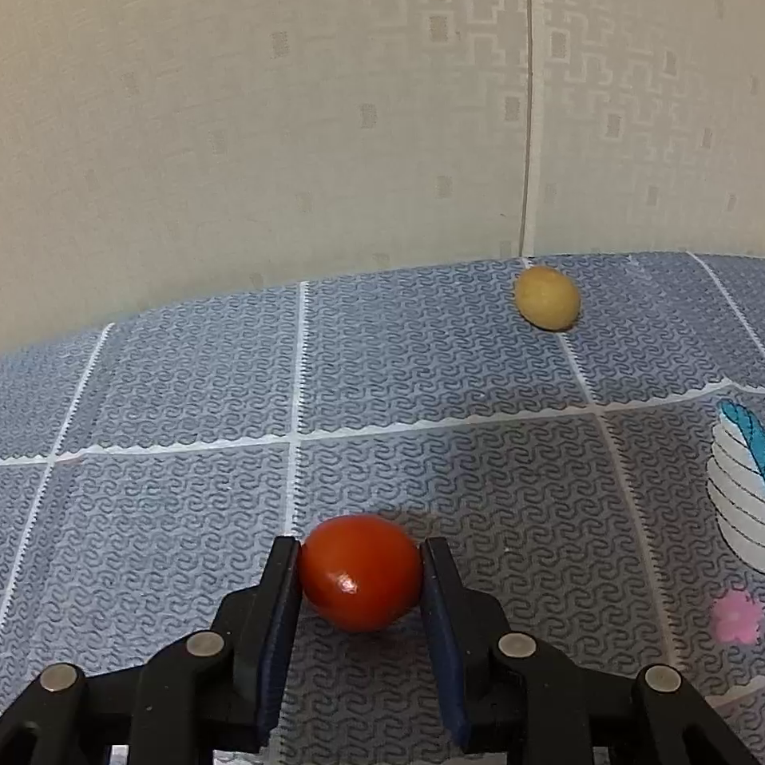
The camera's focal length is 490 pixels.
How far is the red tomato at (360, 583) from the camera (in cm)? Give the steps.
True size ≈ 2.8 cm
Edge pixels: (360, 513), (360, 632)
Size in pixels = 632 - 513 = 119 px
Distance = focal length · true size / size in pixels = 490 · 2.8 / 119 = 11.5 cm
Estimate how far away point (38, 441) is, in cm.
18.4
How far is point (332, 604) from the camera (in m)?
0.106
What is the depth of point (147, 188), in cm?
18.9
